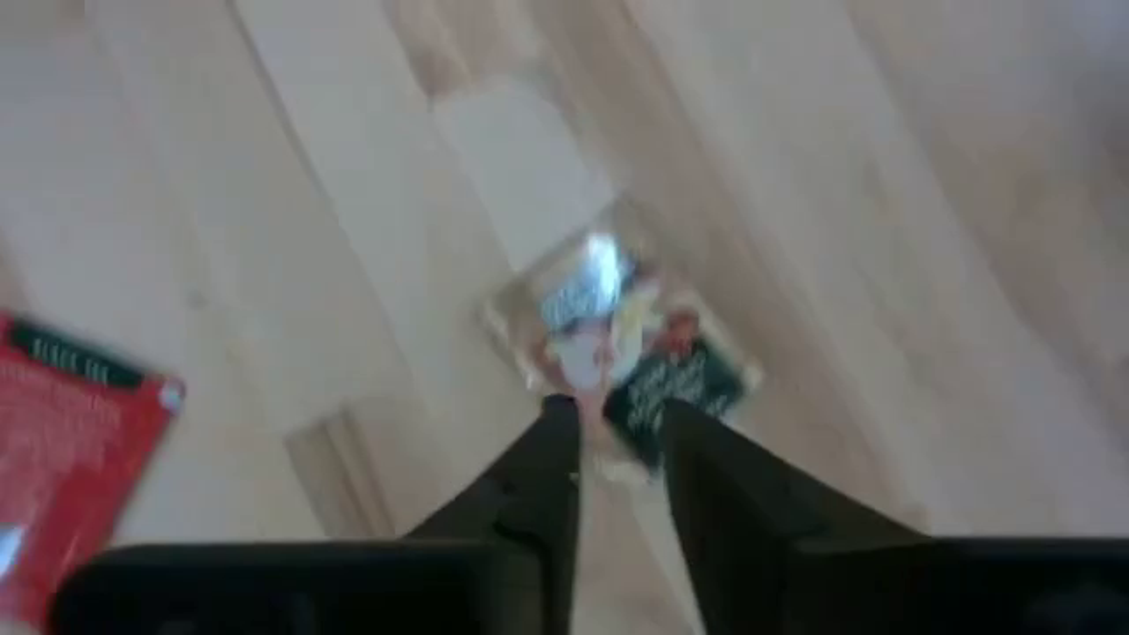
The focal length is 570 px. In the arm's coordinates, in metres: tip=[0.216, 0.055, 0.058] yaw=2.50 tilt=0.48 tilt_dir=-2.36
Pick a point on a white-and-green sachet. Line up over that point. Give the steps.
White-and-green sachet: at (621, 353)
Spot straight below the gripper: (582, 403)
Offset right in the picture ≈ 0.012 m
Offset up in the picture ≈ 0.017 m
Picture right, in the arm's axes = (cos(yaw), sin(yaw)) = (cos(2.50), sin(2.50)) = (-0.801, 0.598)
Picture up, in the arm's axes = (-sin(yaw), cos(yaw)) = (-0.598, -0.801)
Move = offset right * picture right + offset up * picture up = 0.012 * (-0.801, 0.598) + 0.017 * (-0.598, -0.801) = (-0.020, -0.006) m
Target = tip + move = (0.216, 0.055) + (-0.020, -0.006) = (0.196, 0.049) m
Distance to move = sqrt((-0.020)^2 + (-0.006)^2) = 0.021 m
Already lined up (within 0.02 m)? 0.021 >= 0.02, so no
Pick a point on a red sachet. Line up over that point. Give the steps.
Red sachet: at (71, 440)
Spot straight below the gripper: (582, 403)
Offset right in the picture ≈ -0.151 m
Offset up in the picture ≈ -0.010 m
Picture right, in the arm's axes = (cos(yaw), sin(yaw)) = (cos(2.50), sin(2.50)) = (-0.801, 0.598)
Picture up, in the arm's axes = (-sin(yaw), cos(yaw)) = (-0.598, -0.801)
Move = offset right * picture right + offset up * picture up = -0.151 * (-0.801, 0.598) + (-0.010) * (-0.598, -0.801) = (0.127, -0.082) m
Target = tip + move = (0.216, 0.055) + (0.127, -0.082) = (0.343, -0.027) m
Distance to move = sqrt(0.127^2 + (-0.082)^2) = 0.151 m
Already lined up (within 0.02 m)? 0.151 >= 0.02, so no
